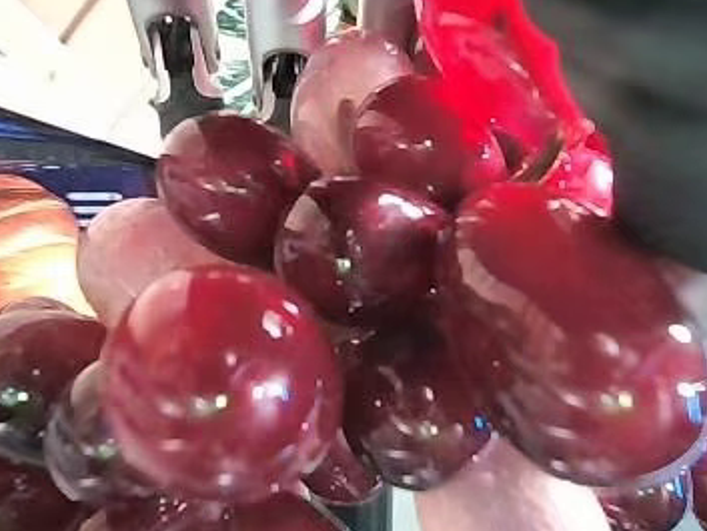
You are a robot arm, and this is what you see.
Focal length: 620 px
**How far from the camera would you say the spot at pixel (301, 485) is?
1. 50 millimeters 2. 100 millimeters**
2

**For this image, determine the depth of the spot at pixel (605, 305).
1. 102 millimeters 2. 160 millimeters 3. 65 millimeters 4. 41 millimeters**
3

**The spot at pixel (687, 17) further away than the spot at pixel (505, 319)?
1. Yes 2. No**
2

